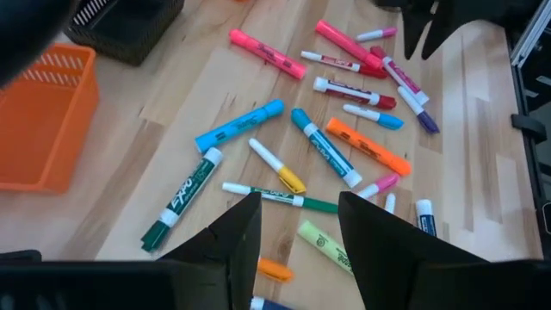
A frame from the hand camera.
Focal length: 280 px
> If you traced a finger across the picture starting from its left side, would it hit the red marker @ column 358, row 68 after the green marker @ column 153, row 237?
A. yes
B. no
A
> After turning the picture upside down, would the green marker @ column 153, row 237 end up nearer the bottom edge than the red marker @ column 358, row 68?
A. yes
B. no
B
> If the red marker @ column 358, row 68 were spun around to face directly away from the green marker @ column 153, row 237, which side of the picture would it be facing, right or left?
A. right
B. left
A
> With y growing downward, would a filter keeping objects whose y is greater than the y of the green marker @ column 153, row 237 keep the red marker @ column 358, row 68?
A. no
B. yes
A
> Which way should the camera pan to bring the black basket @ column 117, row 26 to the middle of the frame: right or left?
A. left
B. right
A
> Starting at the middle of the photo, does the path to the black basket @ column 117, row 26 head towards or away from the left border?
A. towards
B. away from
A
